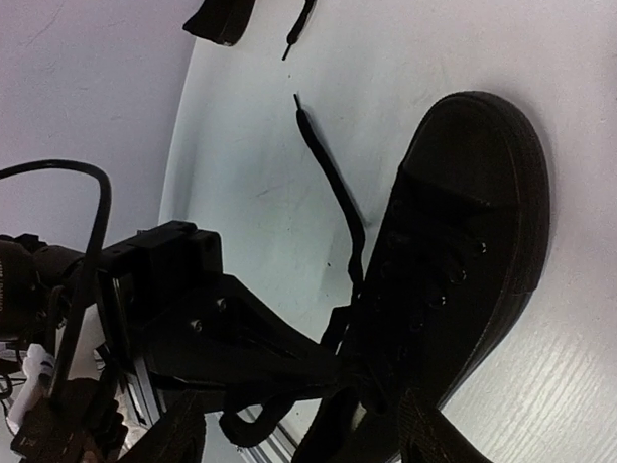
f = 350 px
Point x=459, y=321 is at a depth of 15.4 centimeters.
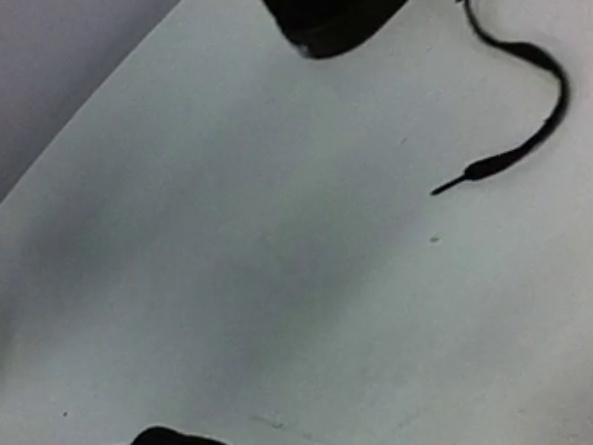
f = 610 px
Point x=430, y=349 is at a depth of 27.0 centimeters.
